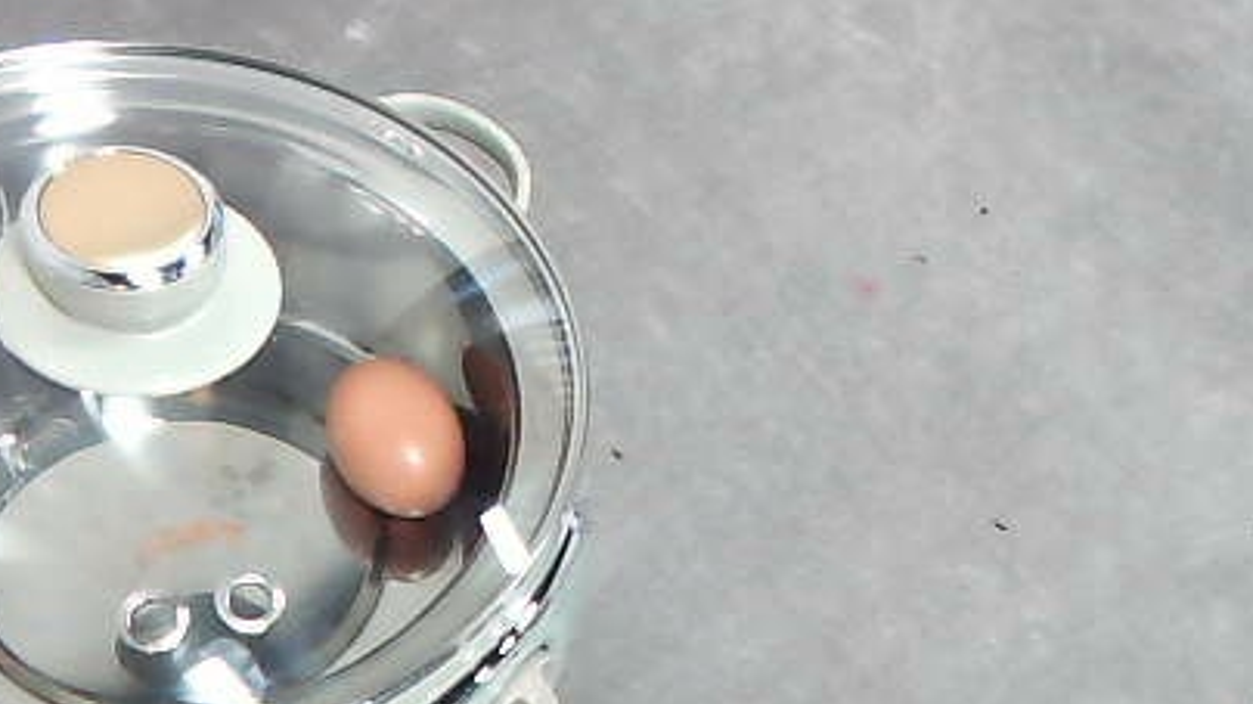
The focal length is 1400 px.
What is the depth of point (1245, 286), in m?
0.702
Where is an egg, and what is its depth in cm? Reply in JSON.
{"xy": [395, 423], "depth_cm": 45.9}
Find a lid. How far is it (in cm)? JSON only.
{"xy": [29, 324], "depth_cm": 34.7}
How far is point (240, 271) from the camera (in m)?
0.364
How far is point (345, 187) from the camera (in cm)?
45.2
